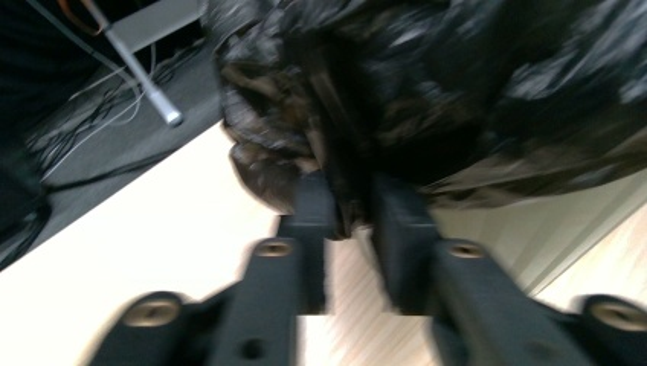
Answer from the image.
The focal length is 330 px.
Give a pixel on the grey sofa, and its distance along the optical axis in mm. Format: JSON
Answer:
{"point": null, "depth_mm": null}
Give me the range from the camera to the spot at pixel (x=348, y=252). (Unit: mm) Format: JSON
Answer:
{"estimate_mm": 262}
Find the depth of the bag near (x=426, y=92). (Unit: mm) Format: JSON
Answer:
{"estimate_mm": 82}
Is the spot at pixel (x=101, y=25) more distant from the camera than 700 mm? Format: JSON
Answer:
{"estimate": true}
